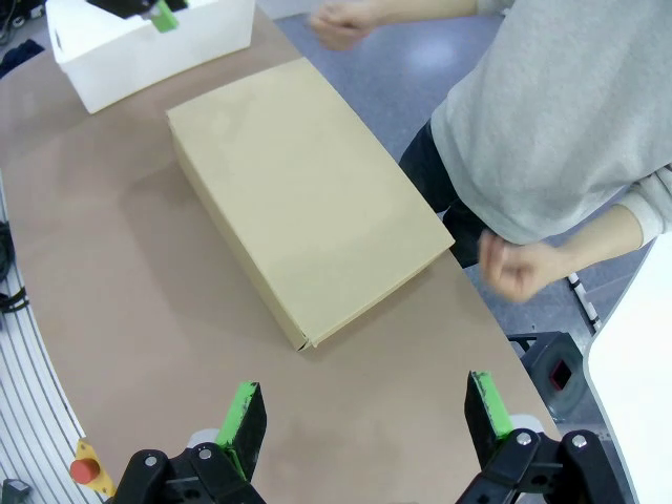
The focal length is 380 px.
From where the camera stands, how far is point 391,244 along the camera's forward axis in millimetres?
406

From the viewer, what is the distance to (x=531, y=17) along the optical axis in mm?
359

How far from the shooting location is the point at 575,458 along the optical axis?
0.078 meters

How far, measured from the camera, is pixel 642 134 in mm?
322

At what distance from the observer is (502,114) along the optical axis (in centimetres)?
48.6

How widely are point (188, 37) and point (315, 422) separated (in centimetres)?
58.5

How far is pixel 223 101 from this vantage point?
433 mm

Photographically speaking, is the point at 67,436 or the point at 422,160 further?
the point at 422,160

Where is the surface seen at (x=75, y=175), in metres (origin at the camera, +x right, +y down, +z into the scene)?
(-0.395, -0.141, 0.505)

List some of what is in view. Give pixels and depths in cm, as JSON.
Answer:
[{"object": "desk", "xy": [158, 273], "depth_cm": 47.7}]

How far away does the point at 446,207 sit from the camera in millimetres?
831

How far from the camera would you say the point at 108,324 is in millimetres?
449

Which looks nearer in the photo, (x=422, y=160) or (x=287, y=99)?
(x=287, y=99)

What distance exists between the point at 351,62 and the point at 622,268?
5.831 feet

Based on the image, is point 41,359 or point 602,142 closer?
point 602,142

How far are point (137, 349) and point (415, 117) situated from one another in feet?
5.393

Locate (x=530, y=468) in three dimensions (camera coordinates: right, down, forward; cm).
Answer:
(5.8, 5.7, 8.5)

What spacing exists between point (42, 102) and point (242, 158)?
1.661 ft
